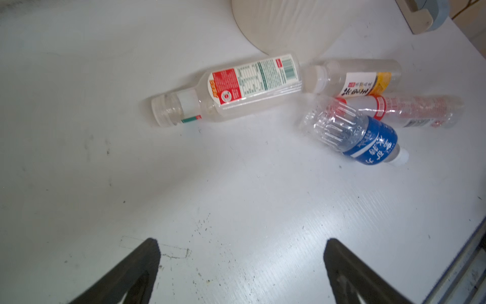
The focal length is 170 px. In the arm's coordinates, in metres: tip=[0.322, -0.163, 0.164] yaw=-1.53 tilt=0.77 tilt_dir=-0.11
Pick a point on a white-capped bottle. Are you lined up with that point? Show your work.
White-capped bottle: at (404, 111)
Spot straight below the gripper: (224, 224)
Error right in the picture ≈ 0.275 m
Error up in the picture ≈ 0.154 m
Picture right, in the arm's axes = (cos(yaw), sin(yaw)) = (cos(-1.53), sin(-1.53)) = (0.041, -0.999)
Picture up, in the arm's axes = (-sin(yaw), cos(yaw)) = (0.999, 0.041)
Move = error right × picture right + error up × picture up = 0.275 × (0.041, -0.999) + 0.154 × (0.999, 0.041) = (0.165, -0.268) m
Goal = tip + move = (0.322, -0.163) + (0.165, -0.268) = (0.487, -0.431) m
Length of the move = √(0.165² + (-0.268)²) = 0.315 m
Lined up (within 0.02 m)? 0.315 ≥ 0.02, so no
